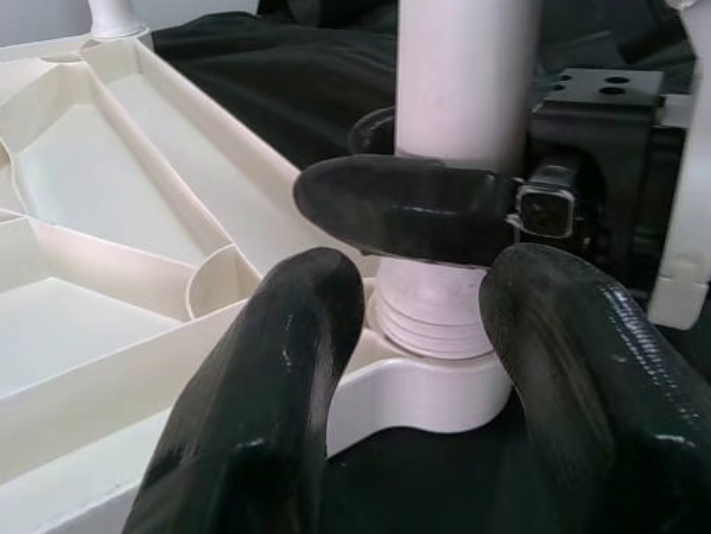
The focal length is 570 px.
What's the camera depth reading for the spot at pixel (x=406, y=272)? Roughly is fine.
Its depth is about 140 mm.
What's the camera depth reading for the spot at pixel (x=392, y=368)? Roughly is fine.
Its depth is about 145 mm.
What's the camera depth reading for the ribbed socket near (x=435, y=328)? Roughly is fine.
Its depth is about 141 mm.
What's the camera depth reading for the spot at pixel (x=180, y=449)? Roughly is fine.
Its depth is about 60 mm.
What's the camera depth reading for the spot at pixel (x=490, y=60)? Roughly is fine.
Its depth is about 113 mm.
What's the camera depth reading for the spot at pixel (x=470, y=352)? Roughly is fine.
Its depth is about 144 mm.
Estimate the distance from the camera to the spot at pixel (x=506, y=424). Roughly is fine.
I'd say 157 mm.
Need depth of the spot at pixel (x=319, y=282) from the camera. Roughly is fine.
The camera is 87 mm from the spot at pixel (x=319, y=282).
